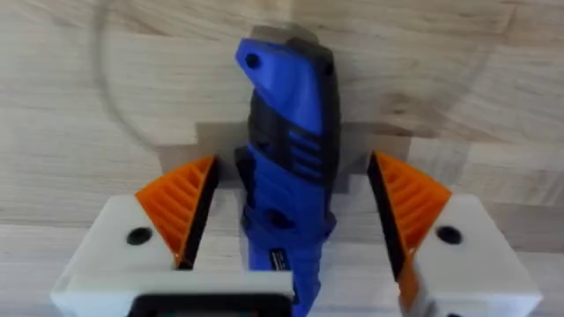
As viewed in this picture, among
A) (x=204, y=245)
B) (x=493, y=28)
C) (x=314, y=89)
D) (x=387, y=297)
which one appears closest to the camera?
(x=314, y=89)

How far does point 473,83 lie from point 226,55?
0.450ft

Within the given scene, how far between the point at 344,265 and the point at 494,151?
5.23 inches

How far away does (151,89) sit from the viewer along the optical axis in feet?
0.582

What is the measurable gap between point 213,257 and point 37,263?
0.437 feet

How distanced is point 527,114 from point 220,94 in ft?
0.589

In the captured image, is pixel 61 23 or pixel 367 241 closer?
pixel 61 23

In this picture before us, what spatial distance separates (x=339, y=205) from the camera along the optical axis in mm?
222

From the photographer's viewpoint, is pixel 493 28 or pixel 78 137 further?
pixel 78 137

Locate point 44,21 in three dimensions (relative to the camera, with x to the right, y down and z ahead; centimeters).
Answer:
(-11.9, -6.5, 15.9)

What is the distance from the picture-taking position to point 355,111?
0.612 feet

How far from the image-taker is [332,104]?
156 millimetres

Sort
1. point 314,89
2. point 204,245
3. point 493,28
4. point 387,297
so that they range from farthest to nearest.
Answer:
point 387,297
point 204,245
point 493,28
point 314,89

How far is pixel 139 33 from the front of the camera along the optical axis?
0.533 ft

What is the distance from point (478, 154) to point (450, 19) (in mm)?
88

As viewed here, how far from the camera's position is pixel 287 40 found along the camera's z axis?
0.527 feet

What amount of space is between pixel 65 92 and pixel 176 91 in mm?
61

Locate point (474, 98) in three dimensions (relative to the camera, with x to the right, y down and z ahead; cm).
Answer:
(10.8, -3.2, 18.4)

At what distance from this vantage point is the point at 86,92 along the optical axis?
177 mm

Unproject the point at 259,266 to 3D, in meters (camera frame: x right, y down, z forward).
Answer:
(-0.017, 0.073, 0.208)

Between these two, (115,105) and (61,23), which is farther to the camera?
(115,105)

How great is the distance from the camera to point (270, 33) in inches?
6.46

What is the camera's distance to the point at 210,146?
196 mm
